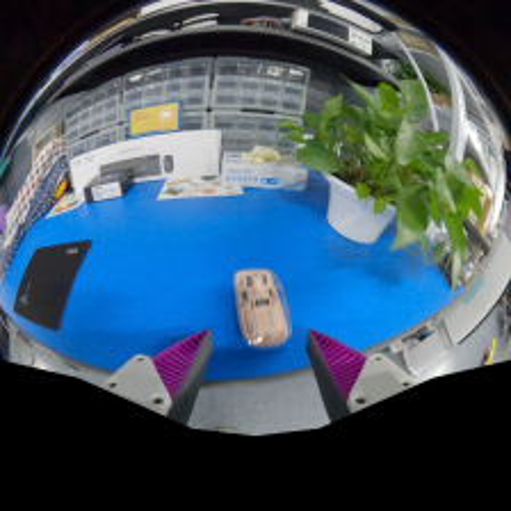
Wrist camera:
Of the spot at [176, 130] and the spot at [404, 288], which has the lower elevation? the spot at [404, 288]
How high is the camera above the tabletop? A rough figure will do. 211 mm
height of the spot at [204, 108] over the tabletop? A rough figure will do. 205 mm
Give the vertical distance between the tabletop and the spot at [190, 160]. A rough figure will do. 55 mm
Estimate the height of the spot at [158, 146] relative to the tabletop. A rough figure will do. 106 mm
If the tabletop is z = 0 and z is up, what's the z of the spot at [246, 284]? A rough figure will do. 19 mm
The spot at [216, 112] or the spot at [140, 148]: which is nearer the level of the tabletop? the spot at [140, 148]
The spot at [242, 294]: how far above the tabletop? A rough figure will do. 17 mm
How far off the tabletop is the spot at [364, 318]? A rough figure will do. 0 mm
